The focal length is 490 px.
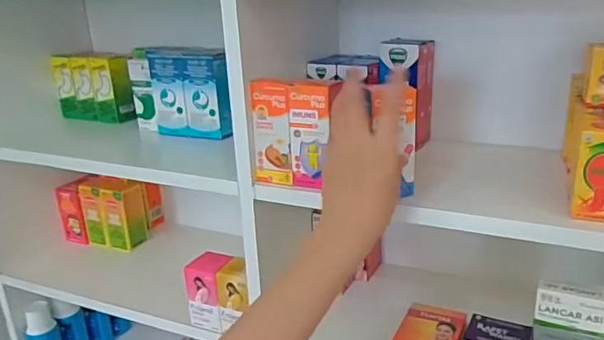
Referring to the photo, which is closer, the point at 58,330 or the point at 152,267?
the point at 58,330

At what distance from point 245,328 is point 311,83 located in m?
0.259

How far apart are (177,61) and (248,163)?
255mm

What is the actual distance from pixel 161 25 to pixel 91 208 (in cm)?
36.6

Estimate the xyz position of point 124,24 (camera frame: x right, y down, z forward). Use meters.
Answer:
(-0.327, -0.271, 0.961)

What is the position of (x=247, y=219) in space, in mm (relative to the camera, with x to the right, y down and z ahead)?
(-60, 56, 573)

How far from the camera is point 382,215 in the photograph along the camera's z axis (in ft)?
1.354

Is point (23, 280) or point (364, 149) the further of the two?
point (23, 280)

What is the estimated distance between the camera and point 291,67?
0.624m

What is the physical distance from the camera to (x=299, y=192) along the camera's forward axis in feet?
1.788

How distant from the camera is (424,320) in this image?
585mm

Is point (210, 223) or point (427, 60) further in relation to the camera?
point (210, 223)

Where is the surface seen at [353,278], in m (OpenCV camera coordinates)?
(0.081, 0.166, 0.751)

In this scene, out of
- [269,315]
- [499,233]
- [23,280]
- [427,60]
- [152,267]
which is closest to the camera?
[269,315]

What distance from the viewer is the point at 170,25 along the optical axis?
3.232ft

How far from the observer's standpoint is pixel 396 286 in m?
0.716

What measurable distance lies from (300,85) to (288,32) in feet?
0.423

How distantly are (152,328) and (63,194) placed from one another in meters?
0.335

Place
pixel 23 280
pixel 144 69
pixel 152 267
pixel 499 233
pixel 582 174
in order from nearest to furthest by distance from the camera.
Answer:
pixel 582 174 < pixel 499 233 < pixel 144 69 < pixel 23 280 < pixel 152 267

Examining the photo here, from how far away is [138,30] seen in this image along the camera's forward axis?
973mm

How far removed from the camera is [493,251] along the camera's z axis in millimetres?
669

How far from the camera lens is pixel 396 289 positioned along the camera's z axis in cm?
71.5

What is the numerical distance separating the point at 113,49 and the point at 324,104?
0.625 metres
